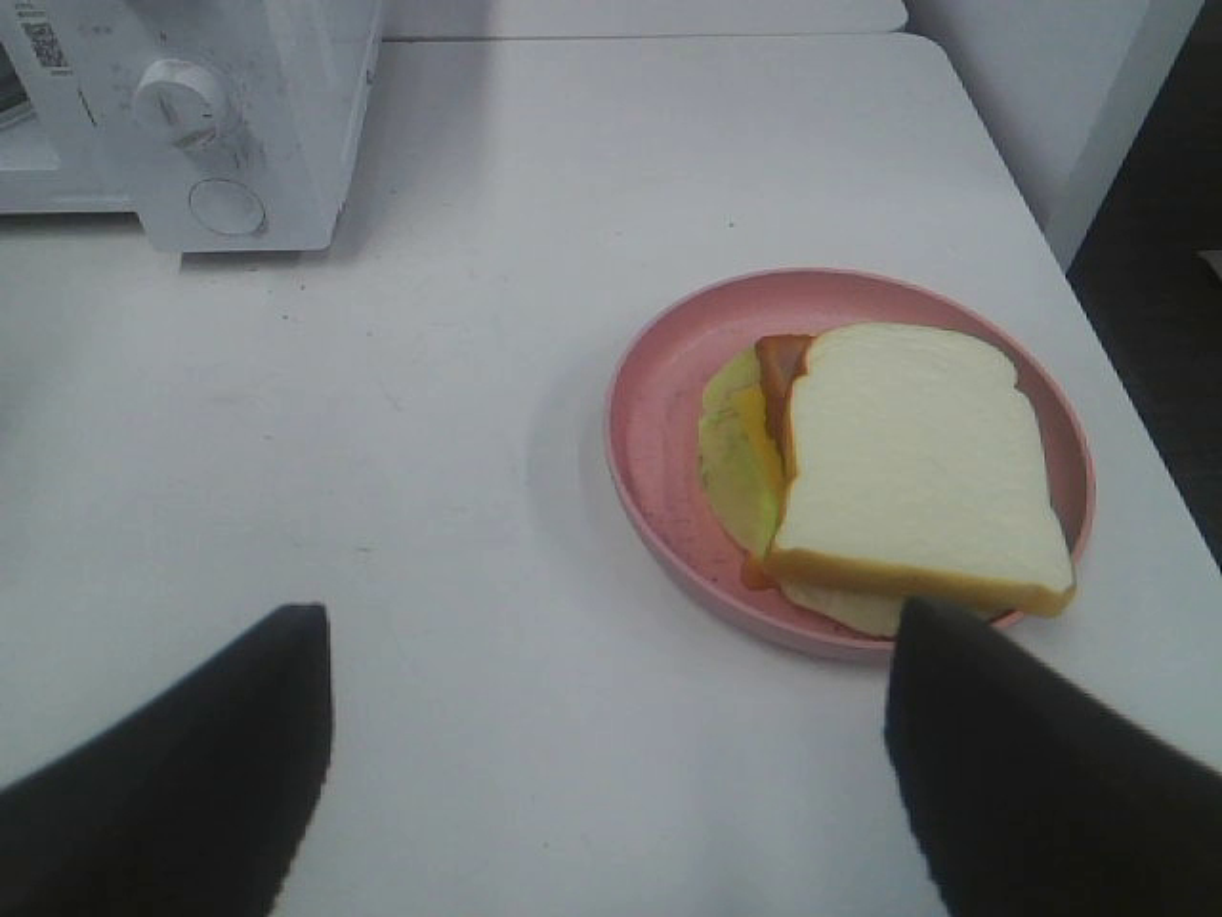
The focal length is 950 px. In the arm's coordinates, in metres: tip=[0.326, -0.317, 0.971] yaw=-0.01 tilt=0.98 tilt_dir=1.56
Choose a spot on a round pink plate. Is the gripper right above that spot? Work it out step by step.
Round pink plate: at (659, 411)
Going straight down, the gripper lands: below the picture
Gap right in the picture ≈ 0.032 m
Gap up in the picture ≈ 0.218 m
Picture right, in the arm's axes = (cos(yaw), sin(yaw)) = (cos(-0.01), sin(-0.01)) = (1.000, -0.010)
Picture up, in the arm's axes = (-sin(yaw), cos(yaw)) = (0.010, 1.000)
Move = gap right × picture right + gap up × picture up = 0.032 × (1.000, -0.010) + 0.218 × (0.010, 1.000) = (0.034, 0.218) m
Target = tip + move = (0.326, -0.317) + (0.034, 0.218) = (0.360, -0.099) m
Length of the move = √(0.034² + 0.218²) = 0.221 m
Lined up (within 0.02 m)? 0.221 ≥ 0.02, so no
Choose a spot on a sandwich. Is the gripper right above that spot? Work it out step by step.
Sandwich: at (917, 467)
Going straight down, the gripper lands: below the picture
Gap right in the picture ≈ 0.127 m
Gap up in the picture ≈ 0.156 m
Picture right, in the arm's axes = (cos(yaw), sin(yaw)) = (cos(-0.01), sin(-0.01)) = (1.000, -0.010)
Picture up, in the arm's axes = (-sin(yaw), cos(yaw)) = (0.010, 1.000)
Move = gap right × picture right + gap up × picture up = 0.127 × (1.000, -0.010) + 0.156 × (0.010, 1.000) = (0.129, 0.155) m
Target = tip + move = (0.326, -0.317) + (0.129, 0.155) = (0.455, -0.162) m
Length of the move = √(0.129² + 0.155²) = 0.202 m
Lined up (within 0.02 m)? 0.202 ≥ 0.02, so no
